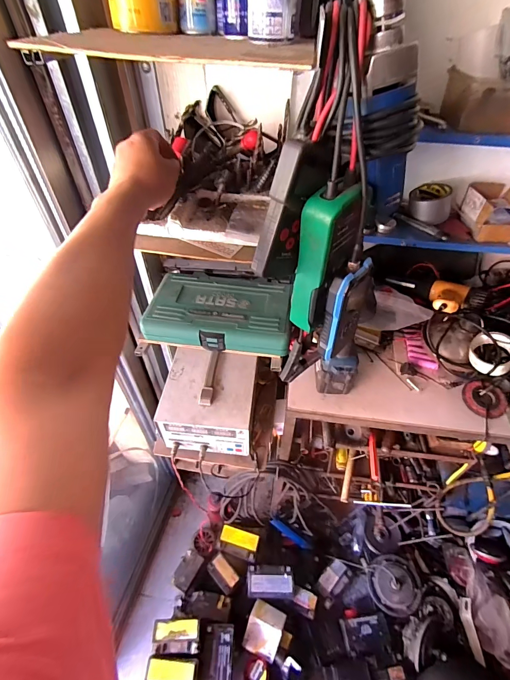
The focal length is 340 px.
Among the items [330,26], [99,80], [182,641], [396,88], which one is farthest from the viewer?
[182,641]

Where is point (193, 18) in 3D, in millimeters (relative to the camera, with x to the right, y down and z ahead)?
(-80, -422, 440)

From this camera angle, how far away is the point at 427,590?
4.080ft

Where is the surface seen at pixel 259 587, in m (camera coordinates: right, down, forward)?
(0.016, 0.808, 1.096)

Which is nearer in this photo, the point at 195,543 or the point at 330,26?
the point at 330,26

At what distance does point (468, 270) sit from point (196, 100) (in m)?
0.762

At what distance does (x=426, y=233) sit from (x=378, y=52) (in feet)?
1.838

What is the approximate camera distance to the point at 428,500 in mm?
1146

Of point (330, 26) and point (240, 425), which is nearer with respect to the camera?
point (330, 26)

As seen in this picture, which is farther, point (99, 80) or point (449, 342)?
point (449, 342)

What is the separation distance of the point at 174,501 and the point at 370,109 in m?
1.535

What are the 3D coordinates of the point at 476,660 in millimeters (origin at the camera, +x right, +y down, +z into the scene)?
(711, 1028, 1079)

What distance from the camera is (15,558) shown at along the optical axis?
0.530ft

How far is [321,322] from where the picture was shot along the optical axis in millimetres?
454

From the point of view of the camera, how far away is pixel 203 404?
731 mm

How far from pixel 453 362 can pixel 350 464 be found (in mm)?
438

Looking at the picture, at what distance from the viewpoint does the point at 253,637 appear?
3.464ft

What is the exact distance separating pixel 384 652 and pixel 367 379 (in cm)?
98.3

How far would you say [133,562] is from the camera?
1265 millimetres

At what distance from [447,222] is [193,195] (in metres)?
0.620

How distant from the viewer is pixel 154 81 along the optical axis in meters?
0.558

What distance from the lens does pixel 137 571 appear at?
1.279 meters

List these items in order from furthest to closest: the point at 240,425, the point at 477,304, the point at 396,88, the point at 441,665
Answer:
the point at 441,665 > the point at 477,304 > the point at 240,425 > the point at 396,88
